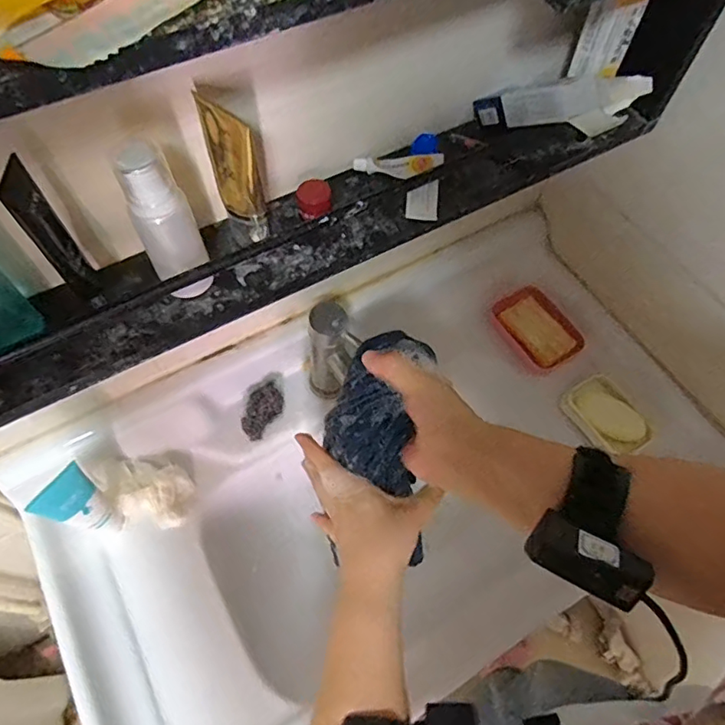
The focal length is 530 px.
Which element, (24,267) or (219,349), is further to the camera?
(219,349)

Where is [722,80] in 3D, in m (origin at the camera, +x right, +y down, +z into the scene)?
(0.342, -0.268, 0.508)

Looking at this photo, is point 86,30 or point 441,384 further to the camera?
point 441,384

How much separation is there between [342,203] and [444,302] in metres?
0.316

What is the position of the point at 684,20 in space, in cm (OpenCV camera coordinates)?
(29.9, -31.7, 49.6)

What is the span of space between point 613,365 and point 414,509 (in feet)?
1.537

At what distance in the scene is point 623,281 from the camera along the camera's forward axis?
0.750 m

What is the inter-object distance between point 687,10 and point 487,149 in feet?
0.675

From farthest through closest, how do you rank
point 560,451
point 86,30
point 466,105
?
point 466,105, point 560,451, point 86,30

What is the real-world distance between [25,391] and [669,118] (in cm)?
67.5

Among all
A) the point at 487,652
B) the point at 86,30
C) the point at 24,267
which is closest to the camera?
the point at 86,30

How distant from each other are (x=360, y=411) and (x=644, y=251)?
49.3cm

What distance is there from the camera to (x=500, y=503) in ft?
1.259

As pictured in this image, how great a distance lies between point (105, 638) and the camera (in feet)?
1.955

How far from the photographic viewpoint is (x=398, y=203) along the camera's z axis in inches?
20.41

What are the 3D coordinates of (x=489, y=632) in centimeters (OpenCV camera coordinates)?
(19.0, 40.4, 80.0)

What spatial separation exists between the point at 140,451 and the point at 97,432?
5.9 centimetres

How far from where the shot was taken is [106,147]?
39.2 cm

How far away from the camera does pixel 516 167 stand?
0.557m

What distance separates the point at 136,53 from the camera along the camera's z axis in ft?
0.846

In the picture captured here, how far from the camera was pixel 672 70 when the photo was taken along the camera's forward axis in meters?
0.537

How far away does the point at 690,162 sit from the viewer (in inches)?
22.82
